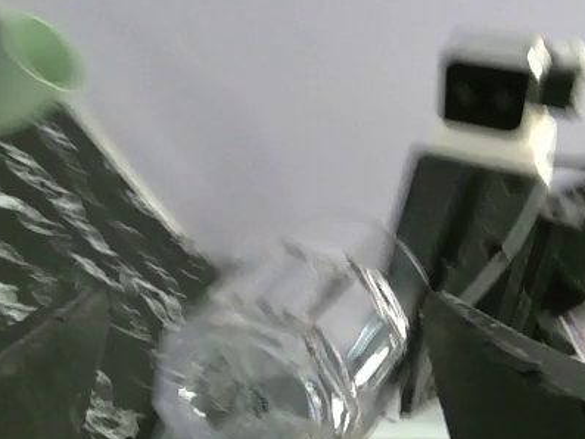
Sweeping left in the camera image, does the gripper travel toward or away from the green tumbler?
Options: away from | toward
toward
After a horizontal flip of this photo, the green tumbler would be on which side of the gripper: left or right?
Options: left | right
right
